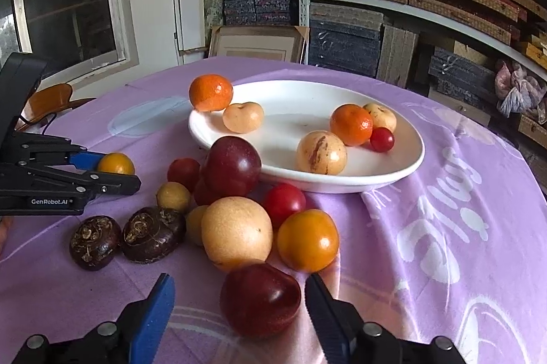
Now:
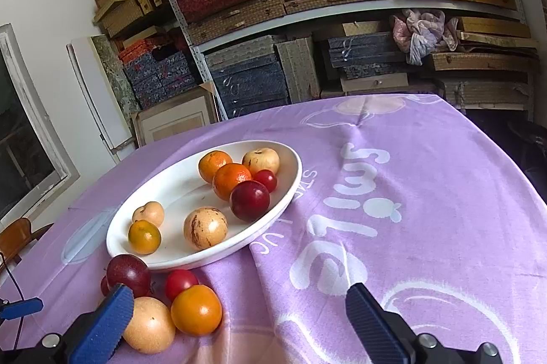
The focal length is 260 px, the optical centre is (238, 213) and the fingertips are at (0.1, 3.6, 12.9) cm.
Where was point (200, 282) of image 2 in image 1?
[316, 209]
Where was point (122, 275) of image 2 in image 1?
[234, 158]
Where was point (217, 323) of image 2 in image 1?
[328, 263]
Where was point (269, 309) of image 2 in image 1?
[388, 269]
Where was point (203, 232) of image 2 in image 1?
[327, 157]
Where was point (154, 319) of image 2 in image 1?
[260, 232]
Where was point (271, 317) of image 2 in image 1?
[391, 278]
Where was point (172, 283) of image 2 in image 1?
[277, 197]
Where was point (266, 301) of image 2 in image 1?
[383, 259]
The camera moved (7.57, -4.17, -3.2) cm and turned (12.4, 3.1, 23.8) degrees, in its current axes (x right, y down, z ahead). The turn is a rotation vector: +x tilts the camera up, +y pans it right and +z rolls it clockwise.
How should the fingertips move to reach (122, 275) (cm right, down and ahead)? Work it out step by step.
Match in image 1: (234, 158)
Lens distortion: too large to triangulate
Estimated depth ≈ 18.5 cm
Right of the camera ≈ -9.1 cm
Down from the camera ≈ 4.8 cm
From the fingertips = (right, down, depth) - fingertips = (-9.1, 4.8, 18.5) - (0.1, 3.6, 12.9) = (-9.2, 1.2, 5.6) cm
Between the fingers? no
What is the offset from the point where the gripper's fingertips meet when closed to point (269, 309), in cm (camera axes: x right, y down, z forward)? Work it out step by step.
Match in image 1: (388, 269)
Lens distortion: too large to triangulate
Estimated depth ≈ 17.0 cm
Right of the camera ≈ 2.1 cm
Down from the camera ≈ 6.6 cm
From the fingertips = (right, down, depth) - fingertips = (2.1, 6.6, 17.0) - (0.1, 3.6, 12.9) = (2.0, 3.0, 4.1) cm
Between the fingers? no
